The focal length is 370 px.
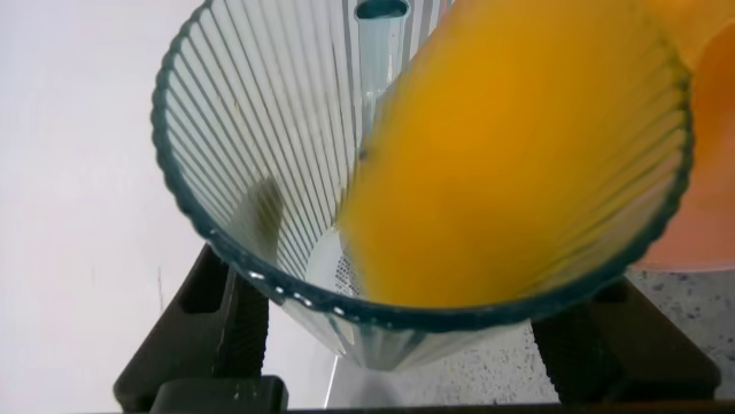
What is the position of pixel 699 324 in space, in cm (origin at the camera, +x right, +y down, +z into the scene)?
(14.2, 5.0, 15.4)

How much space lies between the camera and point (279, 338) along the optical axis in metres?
0.478

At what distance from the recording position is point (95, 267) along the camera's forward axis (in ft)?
1.102

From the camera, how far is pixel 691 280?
155 millimetres

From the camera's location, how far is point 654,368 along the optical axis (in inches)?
2.56

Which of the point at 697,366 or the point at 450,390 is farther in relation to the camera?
the point at 450,390

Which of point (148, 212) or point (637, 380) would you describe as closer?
point (637, 380)

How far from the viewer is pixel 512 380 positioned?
0.248m

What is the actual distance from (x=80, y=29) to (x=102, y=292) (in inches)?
9.13

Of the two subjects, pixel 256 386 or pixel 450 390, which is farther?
pixel 450 390

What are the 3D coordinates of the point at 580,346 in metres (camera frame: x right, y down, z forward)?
(0.047, 0.030, 0.078)

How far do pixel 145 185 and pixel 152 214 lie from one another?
0.029 m

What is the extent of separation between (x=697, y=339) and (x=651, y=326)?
12.3 centimetres

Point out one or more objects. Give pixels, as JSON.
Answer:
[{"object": "cup", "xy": [287, 150]}]

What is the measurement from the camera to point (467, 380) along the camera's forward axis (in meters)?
0.290

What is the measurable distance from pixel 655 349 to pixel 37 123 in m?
0.369

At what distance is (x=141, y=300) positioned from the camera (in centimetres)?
37.1

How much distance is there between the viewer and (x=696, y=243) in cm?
10.9
